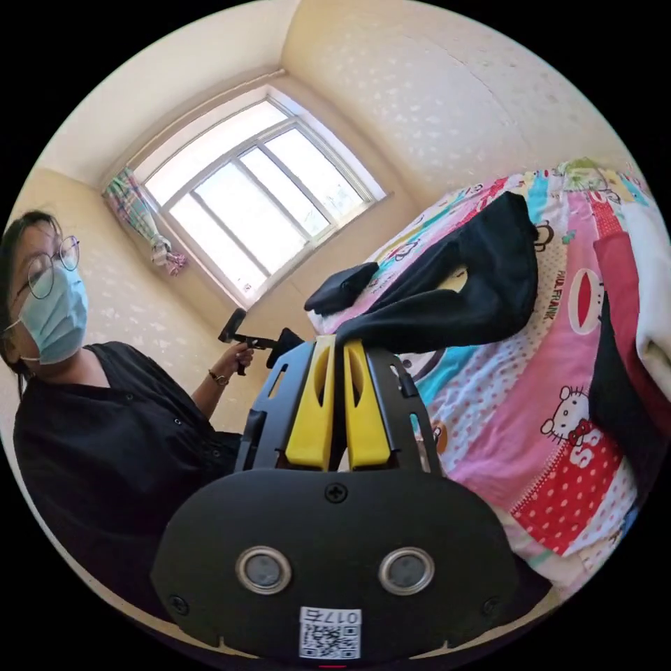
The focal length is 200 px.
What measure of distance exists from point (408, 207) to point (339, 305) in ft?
5.582

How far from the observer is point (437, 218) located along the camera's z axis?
1041 millimetres

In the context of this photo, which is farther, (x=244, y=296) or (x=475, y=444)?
(x=244, y=296)

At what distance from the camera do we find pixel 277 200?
161.6 centimetres

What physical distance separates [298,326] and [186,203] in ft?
5.912

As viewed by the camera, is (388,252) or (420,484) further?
(388,252)

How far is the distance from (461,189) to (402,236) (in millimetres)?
905

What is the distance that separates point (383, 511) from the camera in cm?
3.9

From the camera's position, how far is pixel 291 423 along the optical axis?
6.9 cm

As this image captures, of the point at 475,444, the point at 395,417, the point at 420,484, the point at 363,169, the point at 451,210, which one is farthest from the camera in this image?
the point at 363,169

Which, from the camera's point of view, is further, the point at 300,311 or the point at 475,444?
the point at 300,311

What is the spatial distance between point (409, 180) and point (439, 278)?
1897 millimetres

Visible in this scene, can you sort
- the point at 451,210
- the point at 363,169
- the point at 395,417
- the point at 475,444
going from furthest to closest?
1. the point at 363,169
2. the point at 451,210
3. the point at 475,444
4. the point at 395,417

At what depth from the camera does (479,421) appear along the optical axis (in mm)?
235

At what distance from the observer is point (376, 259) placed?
120.2cm

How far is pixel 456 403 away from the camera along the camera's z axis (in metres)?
0.285

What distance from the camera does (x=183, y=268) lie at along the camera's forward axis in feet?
4.525

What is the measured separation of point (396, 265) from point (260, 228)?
1.486 meters

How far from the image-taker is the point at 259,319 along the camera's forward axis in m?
1.716

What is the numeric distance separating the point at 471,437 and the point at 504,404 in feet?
0.237

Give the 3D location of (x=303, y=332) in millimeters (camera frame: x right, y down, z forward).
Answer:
(-309, -93, 1855)

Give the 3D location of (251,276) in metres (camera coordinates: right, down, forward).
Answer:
(-0.830, -0.647, 1.776)

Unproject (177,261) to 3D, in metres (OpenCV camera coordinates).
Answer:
(-1.357, -0.694, 1.274)
